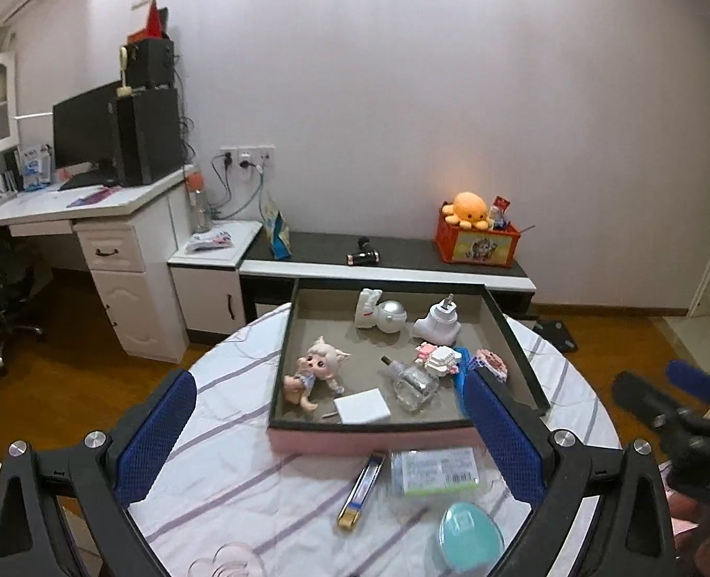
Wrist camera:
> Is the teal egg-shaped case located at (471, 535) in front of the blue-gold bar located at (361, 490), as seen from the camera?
Yes
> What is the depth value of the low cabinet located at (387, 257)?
50.3 inches
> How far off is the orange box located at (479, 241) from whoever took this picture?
48.5 inches
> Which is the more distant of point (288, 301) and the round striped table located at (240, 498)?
Point (288, 301)
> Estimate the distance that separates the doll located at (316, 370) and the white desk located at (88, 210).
40.9 inches
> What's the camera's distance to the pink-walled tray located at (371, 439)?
10.5 inches
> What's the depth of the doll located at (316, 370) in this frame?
13.1 inches
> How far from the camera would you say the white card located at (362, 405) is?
12.3 inches
